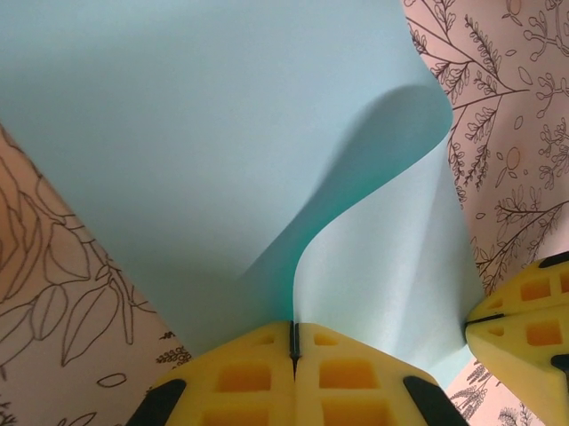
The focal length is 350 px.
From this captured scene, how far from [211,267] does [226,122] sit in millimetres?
34

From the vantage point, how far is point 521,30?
125mm

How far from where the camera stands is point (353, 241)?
102 millimetres

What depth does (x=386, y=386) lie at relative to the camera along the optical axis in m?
0.060

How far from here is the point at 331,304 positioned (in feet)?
0.333

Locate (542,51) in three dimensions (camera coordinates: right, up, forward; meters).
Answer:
(0.100, 0.064, 0.134)

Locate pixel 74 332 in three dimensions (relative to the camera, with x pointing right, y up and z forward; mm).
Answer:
(-44, -24, 70)

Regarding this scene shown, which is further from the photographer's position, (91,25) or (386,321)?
(386,321)

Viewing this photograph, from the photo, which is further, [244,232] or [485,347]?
[485,347]

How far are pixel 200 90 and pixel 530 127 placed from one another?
133 millimetres

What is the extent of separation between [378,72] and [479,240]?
0.079 metres

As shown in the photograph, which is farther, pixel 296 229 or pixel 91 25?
pixel 296 229

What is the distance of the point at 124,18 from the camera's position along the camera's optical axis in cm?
6.6

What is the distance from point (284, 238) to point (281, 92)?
0.037 meters

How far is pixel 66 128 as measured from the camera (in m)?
0.064

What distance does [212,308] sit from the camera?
0.084 metres

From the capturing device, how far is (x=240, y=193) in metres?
0.083
